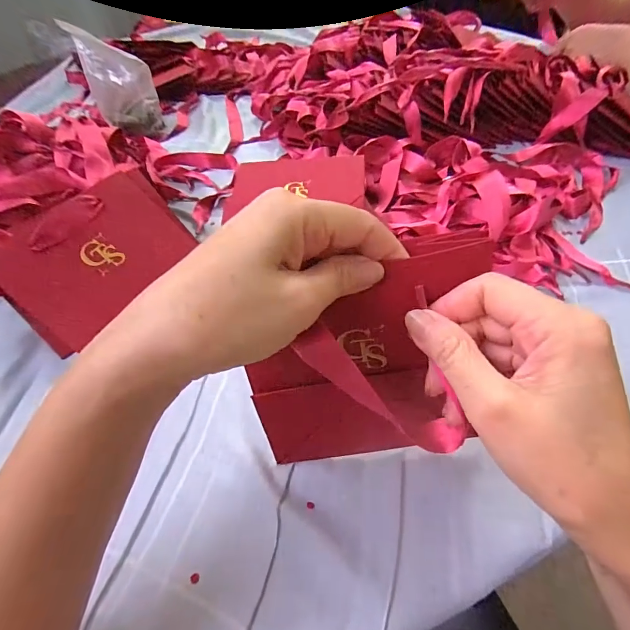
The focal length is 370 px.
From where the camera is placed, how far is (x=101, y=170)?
34.2cm

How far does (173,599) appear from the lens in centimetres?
21.5

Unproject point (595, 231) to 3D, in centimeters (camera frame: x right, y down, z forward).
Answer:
(28.7, -8.6, 38.2)

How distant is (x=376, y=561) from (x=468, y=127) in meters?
0.49

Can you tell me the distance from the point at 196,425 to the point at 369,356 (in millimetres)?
153

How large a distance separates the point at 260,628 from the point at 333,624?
0.04 meters

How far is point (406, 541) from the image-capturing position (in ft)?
0.73

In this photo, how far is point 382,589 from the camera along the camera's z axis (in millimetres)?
208

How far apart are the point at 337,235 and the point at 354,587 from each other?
0.19m

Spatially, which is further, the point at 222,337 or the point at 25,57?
the point at 25,57

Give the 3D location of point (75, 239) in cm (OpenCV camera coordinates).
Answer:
(-21.0, -6.7, 32.8)

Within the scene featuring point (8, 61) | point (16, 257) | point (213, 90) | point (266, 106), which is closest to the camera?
point (16, 257)

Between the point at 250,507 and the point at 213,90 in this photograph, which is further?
the point at 213,90

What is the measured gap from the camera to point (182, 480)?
0.26 metres

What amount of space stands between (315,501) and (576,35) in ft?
2.49

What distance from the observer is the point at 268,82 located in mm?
634

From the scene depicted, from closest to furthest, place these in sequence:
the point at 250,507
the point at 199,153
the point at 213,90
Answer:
the point at 250,507 → the point at 199,153 → the point at 213,90

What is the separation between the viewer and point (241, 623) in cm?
20.4

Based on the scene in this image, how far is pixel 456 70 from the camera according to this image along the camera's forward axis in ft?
1.52

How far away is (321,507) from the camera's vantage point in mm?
238

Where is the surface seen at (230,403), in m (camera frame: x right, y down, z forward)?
(-0.065, 0.068, 0.287)

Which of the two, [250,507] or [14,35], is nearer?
[250,507]

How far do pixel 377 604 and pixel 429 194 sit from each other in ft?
1.23
